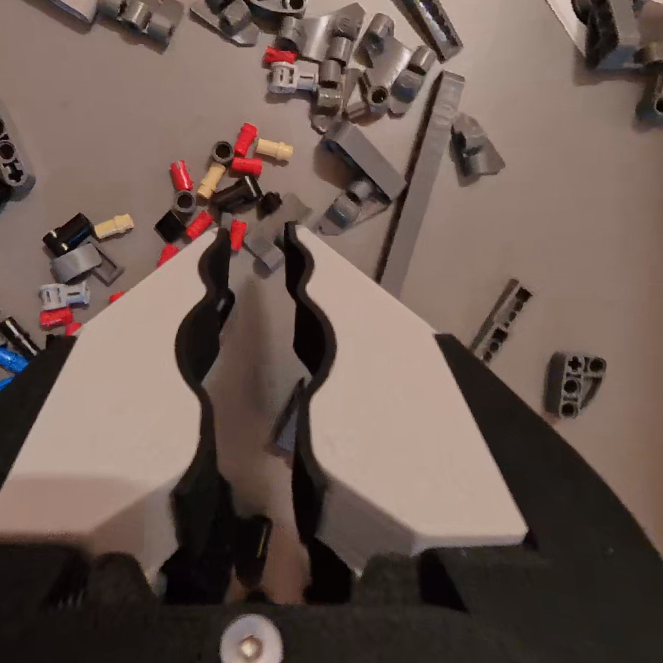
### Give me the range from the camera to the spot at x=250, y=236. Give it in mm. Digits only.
175

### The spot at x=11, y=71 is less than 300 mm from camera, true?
Yes.

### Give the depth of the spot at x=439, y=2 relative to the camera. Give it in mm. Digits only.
176

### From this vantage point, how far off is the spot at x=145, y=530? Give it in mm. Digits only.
67

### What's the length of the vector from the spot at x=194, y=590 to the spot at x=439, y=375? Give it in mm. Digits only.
140

